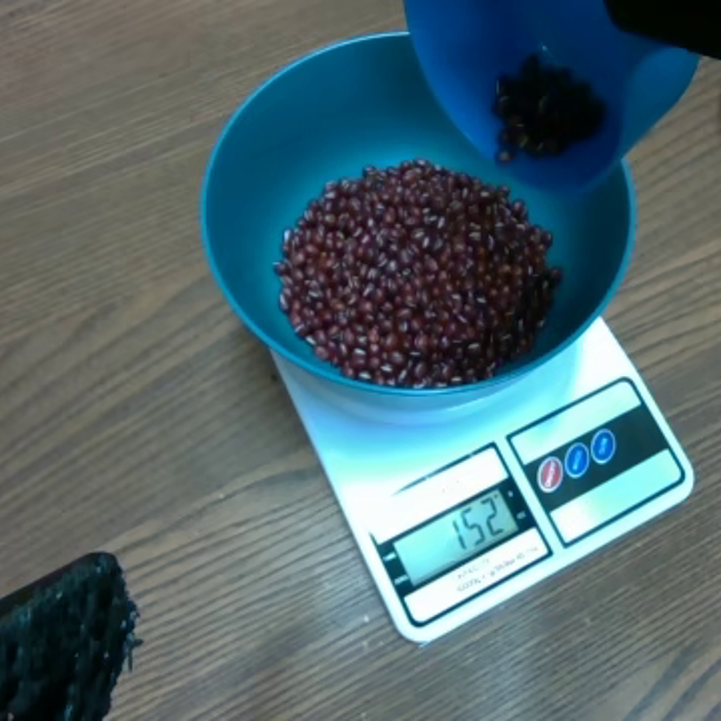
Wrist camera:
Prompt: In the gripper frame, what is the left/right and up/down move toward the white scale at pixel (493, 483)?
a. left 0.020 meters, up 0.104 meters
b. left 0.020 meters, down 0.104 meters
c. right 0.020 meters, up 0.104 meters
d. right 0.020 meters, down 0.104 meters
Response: d

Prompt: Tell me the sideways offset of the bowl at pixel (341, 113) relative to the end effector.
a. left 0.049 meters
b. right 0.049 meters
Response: a

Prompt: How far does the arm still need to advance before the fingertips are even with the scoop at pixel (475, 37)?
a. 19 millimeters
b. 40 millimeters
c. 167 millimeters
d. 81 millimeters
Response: c

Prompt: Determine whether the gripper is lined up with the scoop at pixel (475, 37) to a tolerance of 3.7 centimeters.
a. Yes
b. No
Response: b

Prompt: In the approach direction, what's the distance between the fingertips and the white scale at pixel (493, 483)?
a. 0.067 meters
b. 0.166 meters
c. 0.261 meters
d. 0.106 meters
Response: b

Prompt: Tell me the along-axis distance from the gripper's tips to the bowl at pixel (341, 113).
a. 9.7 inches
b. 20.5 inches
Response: a

